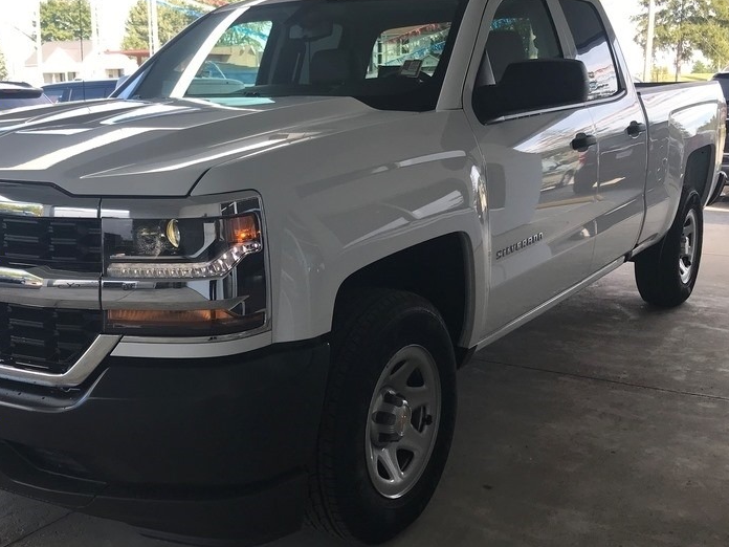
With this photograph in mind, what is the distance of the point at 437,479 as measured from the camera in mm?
3032

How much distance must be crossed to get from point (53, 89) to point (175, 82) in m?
15.5

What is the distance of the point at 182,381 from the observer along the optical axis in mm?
2034

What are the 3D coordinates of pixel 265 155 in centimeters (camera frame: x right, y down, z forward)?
(-26, -31, 225)

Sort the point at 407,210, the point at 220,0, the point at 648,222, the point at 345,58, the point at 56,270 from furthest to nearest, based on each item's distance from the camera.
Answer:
the point at 220,0
the point at 648,222
the point at 345,58
the point at 407,210
the point at 56,270

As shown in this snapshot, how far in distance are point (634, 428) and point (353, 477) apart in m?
1.89

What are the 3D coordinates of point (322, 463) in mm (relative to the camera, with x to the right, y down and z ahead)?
(-123, 548, 2424)

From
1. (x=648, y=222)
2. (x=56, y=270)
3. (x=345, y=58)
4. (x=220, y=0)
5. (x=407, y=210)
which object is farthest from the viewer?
(x=220, y=0)

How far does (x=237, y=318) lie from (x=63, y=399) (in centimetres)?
50

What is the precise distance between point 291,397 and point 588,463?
5.95 feet

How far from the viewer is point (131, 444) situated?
2068mm

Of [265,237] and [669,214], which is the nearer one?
[265,237]

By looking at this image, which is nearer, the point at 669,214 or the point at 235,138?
the point at 235,138

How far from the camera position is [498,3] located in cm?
357

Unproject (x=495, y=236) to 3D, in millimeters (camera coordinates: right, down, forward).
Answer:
(486, -137, 3190)

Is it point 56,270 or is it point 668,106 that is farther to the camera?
point 668,106

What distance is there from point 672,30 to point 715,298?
152ft

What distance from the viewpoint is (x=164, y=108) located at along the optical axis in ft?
9.97

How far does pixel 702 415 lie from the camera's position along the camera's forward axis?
408 centimetres

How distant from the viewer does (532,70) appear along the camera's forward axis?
123 inches

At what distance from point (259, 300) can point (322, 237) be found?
28 cm

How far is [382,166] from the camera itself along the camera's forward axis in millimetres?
2596

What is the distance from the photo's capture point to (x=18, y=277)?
212 cm
